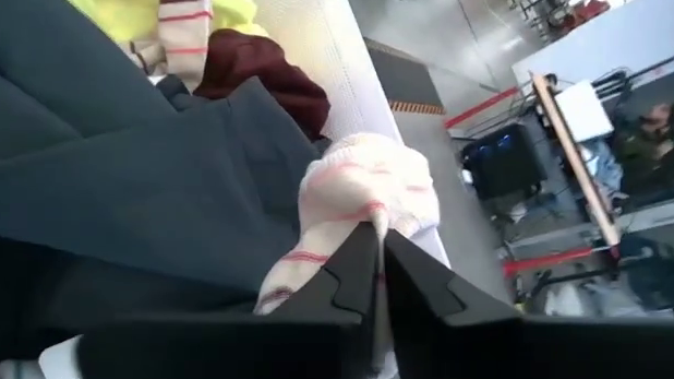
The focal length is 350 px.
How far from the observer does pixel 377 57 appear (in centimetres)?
225.4

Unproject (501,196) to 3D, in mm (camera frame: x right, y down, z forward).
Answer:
(1269, 51, 2708)

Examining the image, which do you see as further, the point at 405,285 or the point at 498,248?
the point at 498,248

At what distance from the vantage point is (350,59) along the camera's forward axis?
0.345 metres

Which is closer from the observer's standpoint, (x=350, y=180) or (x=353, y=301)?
(x=353, y=301)

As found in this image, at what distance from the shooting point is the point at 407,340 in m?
0.078

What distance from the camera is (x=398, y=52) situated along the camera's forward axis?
2511 mm

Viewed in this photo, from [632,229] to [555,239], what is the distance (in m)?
0.534

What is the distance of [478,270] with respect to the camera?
2341 mm

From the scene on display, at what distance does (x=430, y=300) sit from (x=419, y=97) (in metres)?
2.618

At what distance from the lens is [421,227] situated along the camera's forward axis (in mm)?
118

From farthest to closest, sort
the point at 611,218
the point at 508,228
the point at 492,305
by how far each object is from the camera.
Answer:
the point at 508,228 > the point at 611,218 > the point at 492,305

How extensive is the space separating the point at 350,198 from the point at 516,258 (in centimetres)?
302.7

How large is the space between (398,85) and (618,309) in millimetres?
2322

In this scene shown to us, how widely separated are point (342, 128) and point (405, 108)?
84.47 inches

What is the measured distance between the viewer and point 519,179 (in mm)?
2625

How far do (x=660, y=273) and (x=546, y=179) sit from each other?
37.67 inches

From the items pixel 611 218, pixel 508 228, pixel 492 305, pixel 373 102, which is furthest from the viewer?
pixel 508 228

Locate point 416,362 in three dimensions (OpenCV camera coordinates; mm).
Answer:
(16, 36, 73)

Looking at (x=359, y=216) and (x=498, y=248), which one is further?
(x=498, y=248)

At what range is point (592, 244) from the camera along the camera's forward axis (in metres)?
2.455

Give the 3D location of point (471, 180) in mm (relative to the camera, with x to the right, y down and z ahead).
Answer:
(1066, -69, 2778)

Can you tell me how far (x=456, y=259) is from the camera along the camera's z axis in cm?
219.2
